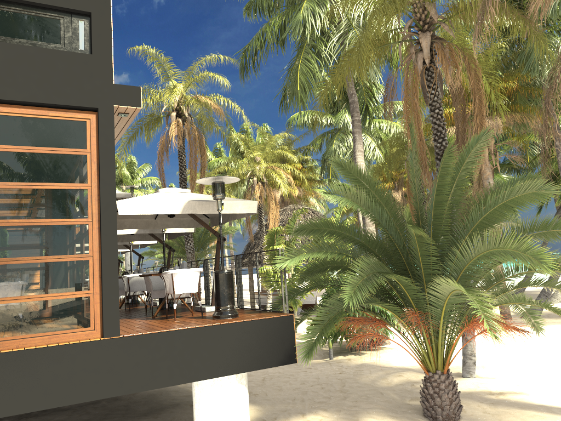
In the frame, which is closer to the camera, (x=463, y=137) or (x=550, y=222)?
(x=550, y=222)

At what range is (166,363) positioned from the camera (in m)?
6.27

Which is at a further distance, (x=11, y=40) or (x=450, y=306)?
(x=450, y=306)

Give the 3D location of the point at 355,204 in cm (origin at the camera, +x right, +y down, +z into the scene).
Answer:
(115, 5, 749)

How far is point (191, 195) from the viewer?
8.50 m

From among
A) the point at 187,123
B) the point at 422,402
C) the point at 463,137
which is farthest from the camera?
the point at 187,123

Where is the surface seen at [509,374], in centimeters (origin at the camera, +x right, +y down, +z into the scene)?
(459, 347, 973)

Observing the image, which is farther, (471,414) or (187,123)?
(187,123)

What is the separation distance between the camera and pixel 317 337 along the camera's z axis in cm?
662

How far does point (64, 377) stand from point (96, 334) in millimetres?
582

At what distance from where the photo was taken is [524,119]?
1788cm

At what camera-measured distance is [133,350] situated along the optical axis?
20.0 ft

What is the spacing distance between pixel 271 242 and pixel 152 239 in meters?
5.12

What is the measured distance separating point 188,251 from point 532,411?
16.8 m

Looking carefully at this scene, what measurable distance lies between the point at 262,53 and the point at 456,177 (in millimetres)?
11732

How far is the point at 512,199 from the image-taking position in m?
6.87

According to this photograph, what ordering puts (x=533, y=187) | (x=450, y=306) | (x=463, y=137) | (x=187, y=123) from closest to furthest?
(x=533, y=187) < (x=450, y=306) < (x=463, y=137) < (x=187, y=123)

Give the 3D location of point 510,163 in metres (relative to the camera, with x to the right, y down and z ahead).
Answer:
(15.44, -2.52, 32.56)

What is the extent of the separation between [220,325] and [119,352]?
1355mm

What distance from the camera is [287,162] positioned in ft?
113

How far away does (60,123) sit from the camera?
20.3 feet

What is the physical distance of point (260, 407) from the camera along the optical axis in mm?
8806

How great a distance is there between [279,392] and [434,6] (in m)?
8.60
